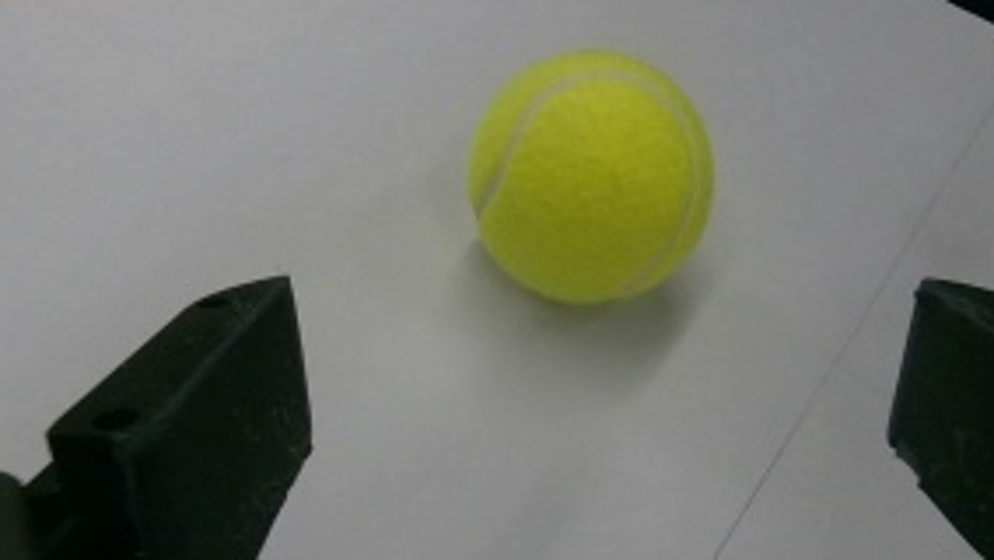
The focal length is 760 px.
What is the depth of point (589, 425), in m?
0.205
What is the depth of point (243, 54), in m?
0.267
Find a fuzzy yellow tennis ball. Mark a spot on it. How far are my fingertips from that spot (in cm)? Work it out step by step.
Where the fingertips would meet: pixel (586, 355), depth ~ 10.8 cm
Fuzzy yellow tennis ball: pixel (593, 155), depth ~ 17.9 cm
Forward = object depth - fingertip depth = 17.9 - 10.8 = 7.1 cm
Right of the fingertips ~ 0.5 cm
Down from the fingertips ~ -5.0 cm
Distance = sqrt(forward**2 + right**2 + down**2) = sqrt(7.1**2 + 0.5**2 + (-5.0)**2) = 8.7 cm
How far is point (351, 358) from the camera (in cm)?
20.4
